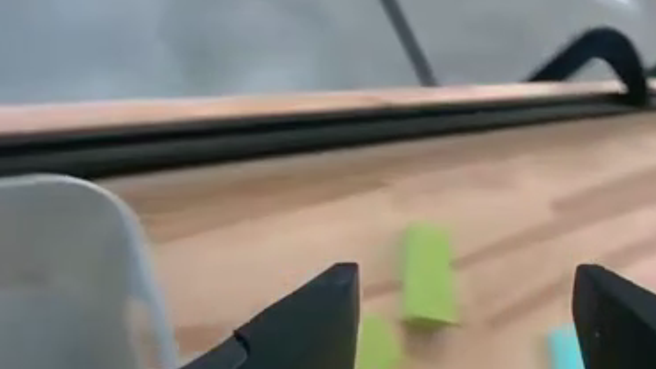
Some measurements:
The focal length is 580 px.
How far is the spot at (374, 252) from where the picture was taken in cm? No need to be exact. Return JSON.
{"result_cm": 34}
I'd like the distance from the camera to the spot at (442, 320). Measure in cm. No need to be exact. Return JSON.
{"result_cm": 32}
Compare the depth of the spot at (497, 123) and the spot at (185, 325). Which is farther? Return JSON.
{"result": "spot at (497, 123)"}
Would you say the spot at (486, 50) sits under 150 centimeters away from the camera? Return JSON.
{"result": false}
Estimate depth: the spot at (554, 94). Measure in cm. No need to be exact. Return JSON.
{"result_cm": 49}
